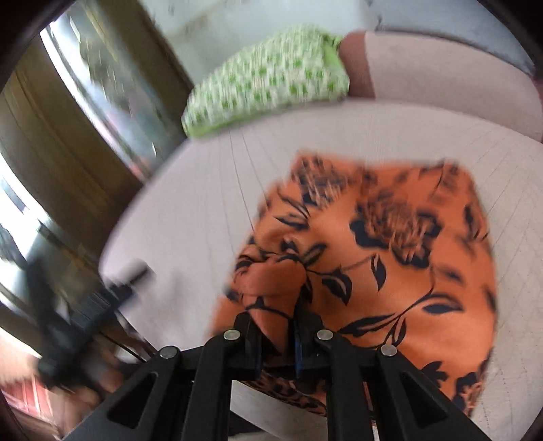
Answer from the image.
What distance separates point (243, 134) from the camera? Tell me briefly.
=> 515 millimeters, roughly.
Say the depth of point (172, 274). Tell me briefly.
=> Roughly 302 millimeters.
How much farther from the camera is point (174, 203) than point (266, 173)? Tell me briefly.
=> Close to 64 millimeters.
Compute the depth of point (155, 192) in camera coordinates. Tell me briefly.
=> Looks like 519 millimeters.
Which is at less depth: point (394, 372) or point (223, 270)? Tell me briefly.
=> point (394, 372)
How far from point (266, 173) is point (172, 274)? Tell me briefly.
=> roughly 239 millimeters
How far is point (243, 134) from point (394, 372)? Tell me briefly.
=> Somewhere around 578 millimeters.
